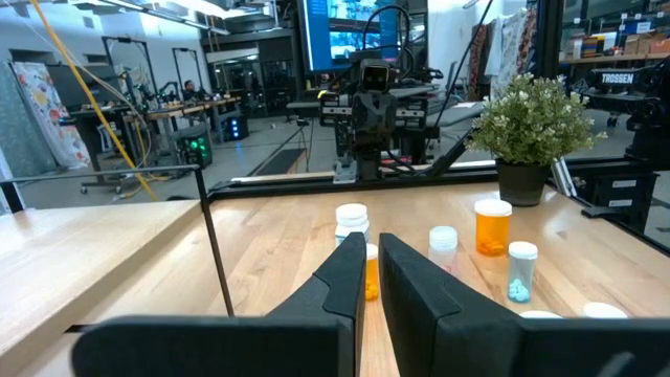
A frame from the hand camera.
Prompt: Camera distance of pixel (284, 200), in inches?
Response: The camera is 29.4 in from pixel (284, 200).

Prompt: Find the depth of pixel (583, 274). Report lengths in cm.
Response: It's roughly 39.4 cm from the lens.

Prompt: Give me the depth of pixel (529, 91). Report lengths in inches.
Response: Close to 21.1 in.

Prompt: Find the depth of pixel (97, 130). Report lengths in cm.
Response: 429.0 cm or so.

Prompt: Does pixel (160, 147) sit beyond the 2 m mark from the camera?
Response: yes

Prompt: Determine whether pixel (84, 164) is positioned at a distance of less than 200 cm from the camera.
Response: no

